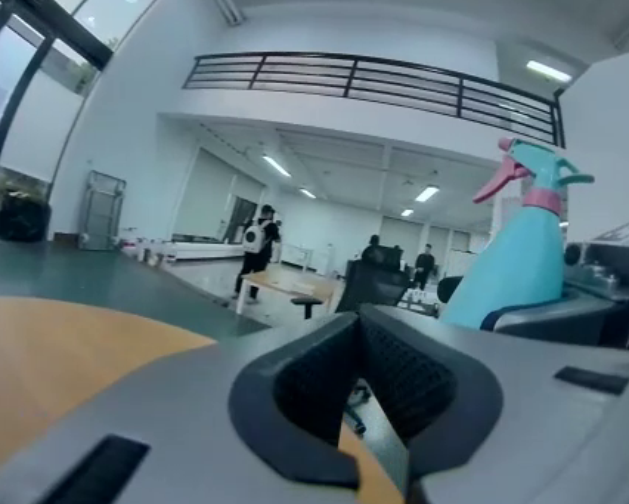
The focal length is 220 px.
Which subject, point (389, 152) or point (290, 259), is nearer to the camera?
point (389, 152)

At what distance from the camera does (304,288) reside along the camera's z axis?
95.54 inches

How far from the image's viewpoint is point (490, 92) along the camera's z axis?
176.3 centimetres

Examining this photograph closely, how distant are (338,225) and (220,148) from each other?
352.6 centimetres

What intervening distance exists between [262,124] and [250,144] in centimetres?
160.2

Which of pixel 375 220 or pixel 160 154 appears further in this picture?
pixel 375 220

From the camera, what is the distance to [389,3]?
185.0cm

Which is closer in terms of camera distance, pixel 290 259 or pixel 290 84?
pixel 290 84

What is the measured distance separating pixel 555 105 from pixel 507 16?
153.7cm

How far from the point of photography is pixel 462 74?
1.771 m

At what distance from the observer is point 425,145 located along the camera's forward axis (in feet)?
6.169

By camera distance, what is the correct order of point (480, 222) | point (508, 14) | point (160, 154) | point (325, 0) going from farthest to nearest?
point (480, 222)
point (160, 154)
point (325, 0)
point (508, 14)

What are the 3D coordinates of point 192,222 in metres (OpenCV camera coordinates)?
(-2.591, -0.534, 4.558)

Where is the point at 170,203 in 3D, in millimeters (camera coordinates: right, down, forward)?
(-2632, -764, 3750)

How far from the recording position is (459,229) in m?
5.165

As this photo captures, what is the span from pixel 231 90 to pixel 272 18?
1.839 m

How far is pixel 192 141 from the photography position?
12.019 feet

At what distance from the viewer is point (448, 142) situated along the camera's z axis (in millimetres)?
1811

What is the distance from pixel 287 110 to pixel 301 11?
224.3cm

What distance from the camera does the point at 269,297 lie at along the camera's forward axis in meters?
4.031

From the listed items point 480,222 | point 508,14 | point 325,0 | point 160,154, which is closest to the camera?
point 508,14

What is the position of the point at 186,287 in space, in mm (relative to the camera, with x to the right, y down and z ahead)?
(-1719, 523, 2960)

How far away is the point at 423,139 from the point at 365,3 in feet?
8.345
